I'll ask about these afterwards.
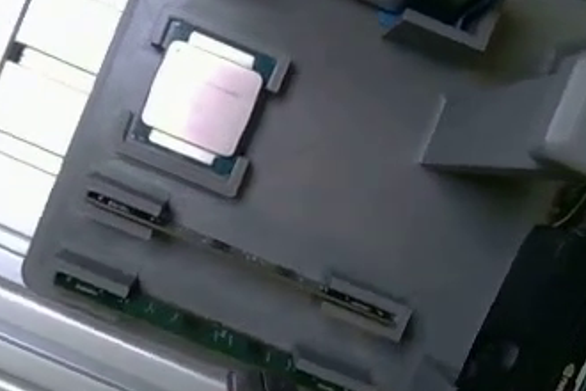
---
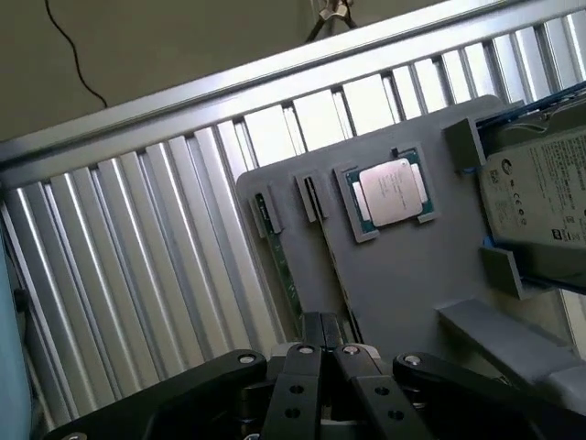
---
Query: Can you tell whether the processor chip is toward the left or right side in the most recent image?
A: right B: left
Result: A
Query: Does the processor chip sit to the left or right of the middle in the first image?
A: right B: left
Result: B
